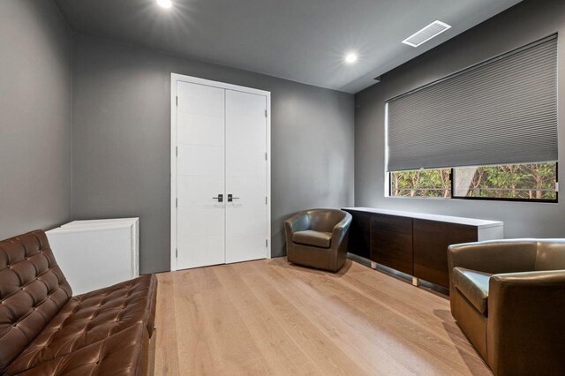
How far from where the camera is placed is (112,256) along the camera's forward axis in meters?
2.30

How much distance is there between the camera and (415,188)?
3.65 m

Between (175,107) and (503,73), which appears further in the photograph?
(175,107)

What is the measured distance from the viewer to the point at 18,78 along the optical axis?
1.79m

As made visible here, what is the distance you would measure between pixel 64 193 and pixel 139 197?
720mm

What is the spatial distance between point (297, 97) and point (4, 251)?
12.7 ft

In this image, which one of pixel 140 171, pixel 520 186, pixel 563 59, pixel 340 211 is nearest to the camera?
pixel 563 59

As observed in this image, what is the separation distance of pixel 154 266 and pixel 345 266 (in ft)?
8.83

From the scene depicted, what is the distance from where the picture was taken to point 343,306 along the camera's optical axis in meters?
2.35

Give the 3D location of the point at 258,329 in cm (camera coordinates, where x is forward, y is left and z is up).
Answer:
(198, 20, -118)

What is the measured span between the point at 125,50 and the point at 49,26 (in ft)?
2.73

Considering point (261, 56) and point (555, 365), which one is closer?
point (555, 365)

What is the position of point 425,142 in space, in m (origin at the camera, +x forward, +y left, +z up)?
(3.42, -2.05, 0.65)

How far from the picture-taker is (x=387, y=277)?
3.12m

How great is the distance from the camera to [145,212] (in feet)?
10.2

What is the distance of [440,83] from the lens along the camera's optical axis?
125 inches

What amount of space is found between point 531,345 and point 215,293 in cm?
253

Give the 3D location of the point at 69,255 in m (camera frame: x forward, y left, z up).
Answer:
(2.16, 1.94, -0.61)

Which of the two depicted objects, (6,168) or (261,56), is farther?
(261,56)

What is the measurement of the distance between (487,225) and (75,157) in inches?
179

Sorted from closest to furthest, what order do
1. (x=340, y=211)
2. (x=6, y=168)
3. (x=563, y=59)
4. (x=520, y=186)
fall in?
1. (x=6, y=168)
2. (x=563, y=59)
3. (x=520, y=186)
4. (x=340, y=211)

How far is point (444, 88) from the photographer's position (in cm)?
313

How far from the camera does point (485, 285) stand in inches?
65.7
